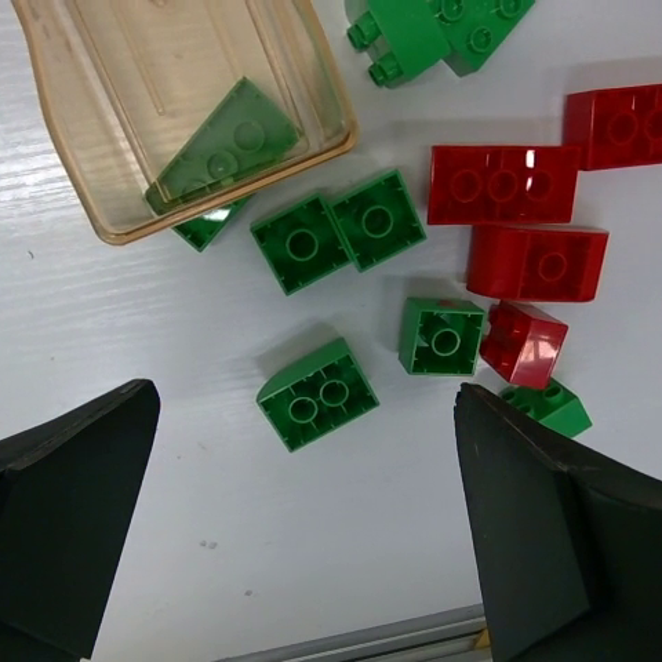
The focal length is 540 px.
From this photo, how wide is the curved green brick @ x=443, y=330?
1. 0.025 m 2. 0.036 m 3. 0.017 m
2
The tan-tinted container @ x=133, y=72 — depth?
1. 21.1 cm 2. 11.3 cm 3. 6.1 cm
1
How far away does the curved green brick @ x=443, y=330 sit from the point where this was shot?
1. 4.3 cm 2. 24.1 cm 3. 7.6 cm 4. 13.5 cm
2
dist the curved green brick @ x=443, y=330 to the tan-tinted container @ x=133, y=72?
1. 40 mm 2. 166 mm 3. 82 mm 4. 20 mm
2
